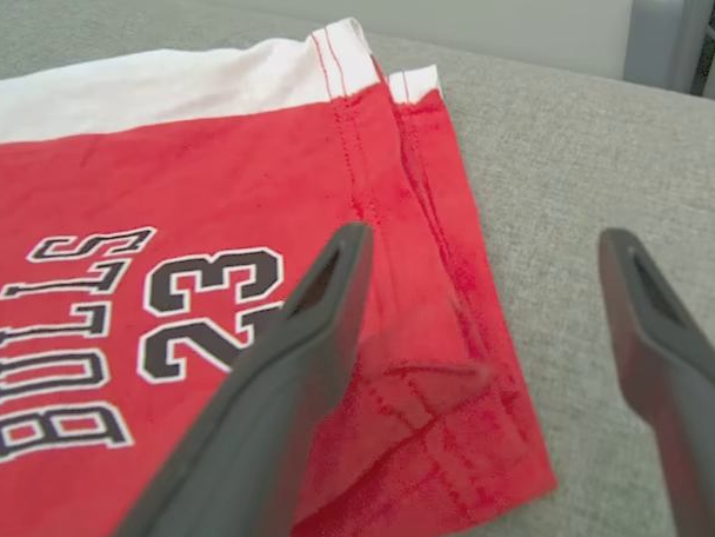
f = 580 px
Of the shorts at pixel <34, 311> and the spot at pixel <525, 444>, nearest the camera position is the spot at pixel <525, 444>.
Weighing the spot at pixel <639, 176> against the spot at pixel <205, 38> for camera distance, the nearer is the spot at pixel <639, 176>.
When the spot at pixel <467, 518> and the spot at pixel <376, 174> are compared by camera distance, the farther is the spot at pixel <376, 174>.
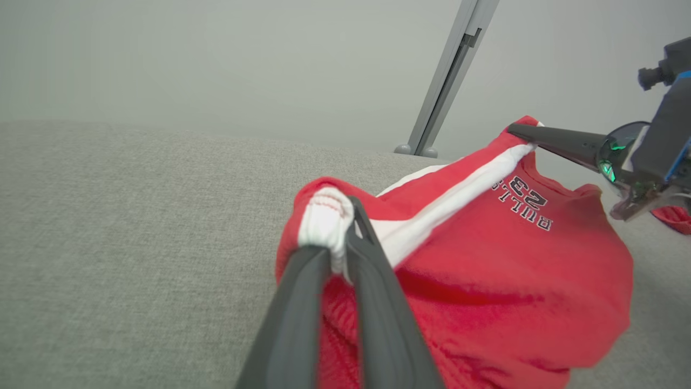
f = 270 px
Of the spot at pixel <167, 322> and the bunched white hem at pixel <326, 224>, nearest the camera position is the bunched white hem at pixel <326, 224>.
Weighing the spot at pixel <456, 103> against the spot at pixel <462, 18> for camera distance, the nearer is the spot at pixel <462, 18>.
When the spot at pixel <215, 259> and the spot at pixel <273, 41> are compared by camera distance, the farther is the spot at pixel <273, 41>.
